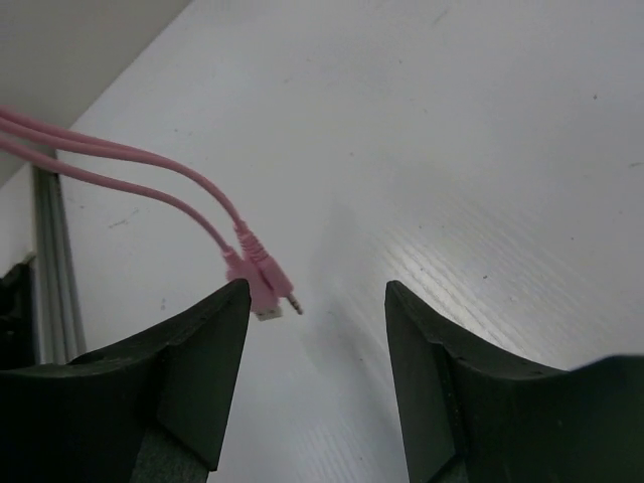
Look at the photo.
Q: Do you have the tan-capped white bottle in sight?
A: no
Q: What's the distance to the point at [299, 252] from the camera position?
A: 25.8 centimetres
